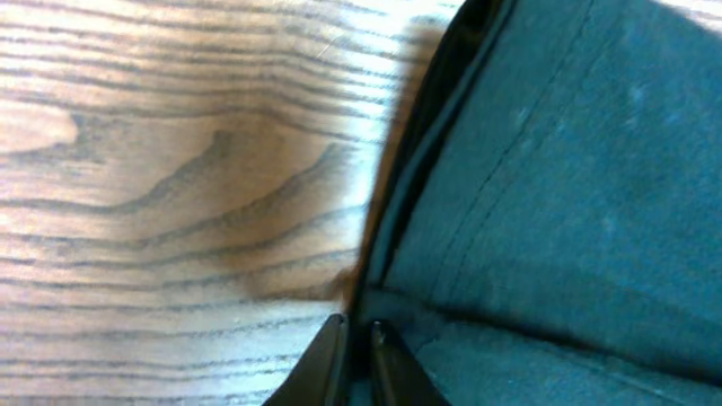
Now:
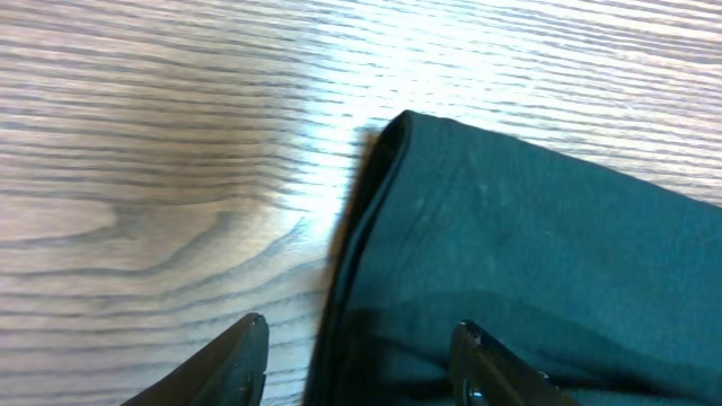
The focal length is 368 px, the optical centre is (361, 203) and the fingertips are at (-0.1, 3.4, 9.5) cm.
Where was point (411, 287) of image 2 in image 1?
[483, 254]
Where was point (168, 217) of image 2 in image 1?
[146, 133]
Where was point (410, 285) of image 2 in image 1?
[482, 252]
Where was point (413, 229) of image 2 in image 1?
[503, 163]
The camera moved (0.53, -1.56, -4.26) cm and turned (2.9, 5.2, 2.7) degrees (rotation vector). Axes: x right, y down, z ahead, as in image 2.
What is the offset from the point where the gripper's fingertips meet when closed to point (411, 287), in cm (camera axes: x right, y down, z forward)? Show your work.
Match in image 1: (483, 254)
Lens distortion: small
Without the rotation = (483, 254) rotated by (-2.9, -5.2, -2.7) degrees = (450, 267)
Parallax in x = 450 − 411 = 39 px
Pixels from centre = 450 − 361 = 89 px
Depth = (focal length × move right − pixels from centre × move ahead) ÷ parallax = (368 × 0.53 − 89 × (-4.26)) ÷ 39 = (195.04 − (-379.14)) ÷ 39 = 574.18 ÷ 39 = 14.7 cm
Right of the camera = (x − centre x) × depth ÷ focal length = (411 − 361) × 14.7 ÷ 368 = 2.0 cm
Down from the camera = (y − centre y) × depth ÷ focal length = (287 − 203) × 14.7 ÷ 368 = 3.4 cm
Offset = (right, down, depth) − fingertips = (2.0, 3.4, 14.7) − (-0.1, 3.4, 9.5) = (2.1, 0.0, 5.2) cm
Between the fingers? no
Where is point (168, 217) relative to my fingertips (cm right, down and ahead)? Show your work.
Match in image 1: (146, 133)
Lens distortion: small
Without the rotation = (146, 133) rotated by (-2.9, -5.2, -2.7) degrees = (98, 160)
Parallax in x = 98 − 168 = -70 px
Pixels from centre = 98 − 361 = -263 px
Depth = (focal length × move right − pixels from centre × move ahead) ÷ parallax = (368 × 0.53 − (-263) × (-4.26)) ÷ (-70) = (195.04 − 1120.38) ÷ (-70) = -925.34 ÷ (-70) = 13.2 cm
Right of the camera = (x − centre x) × depth ÷ focal length = (168 − 361) × 13.2 ÷ 368 = -6.9 cm
Down from the camera = (y − centre y) × depth ÷ focal length = (217 − 203) × 13.2 ÷ 368 = 0.5 cm
Offset = (right, down, depth) − fingertips = (-6.9, 0.5, 13.2) − (-0.1, 3.4, 9.5) = (-6.8, -2.9, 3.7) cm
Between the fingers? no
